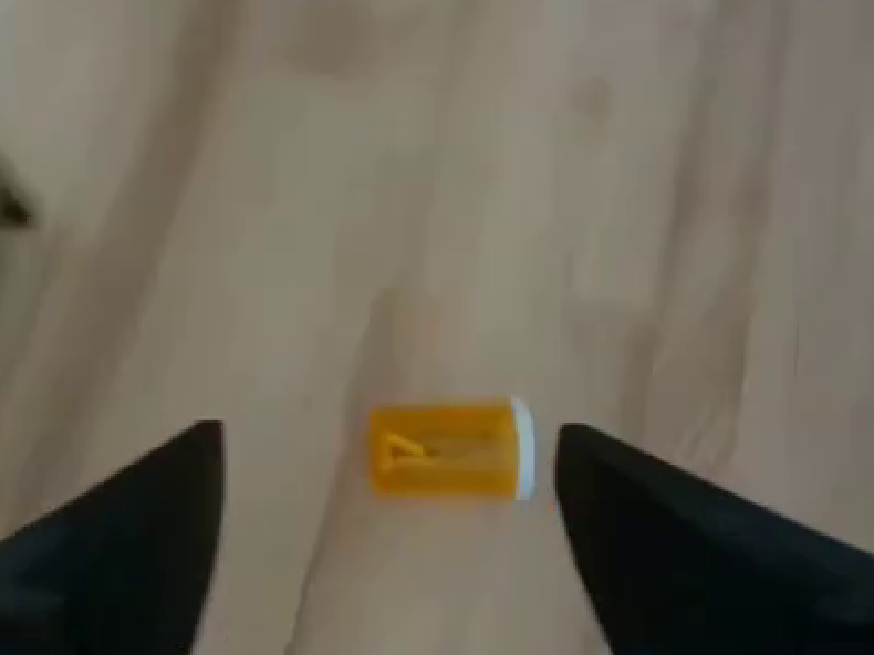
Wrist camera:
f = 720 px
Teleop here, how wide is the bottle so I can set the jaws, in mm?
42 millimeters.

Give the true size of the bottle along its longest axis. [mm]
73 millimeters.

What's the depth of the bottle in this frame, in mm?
309 millimeters.

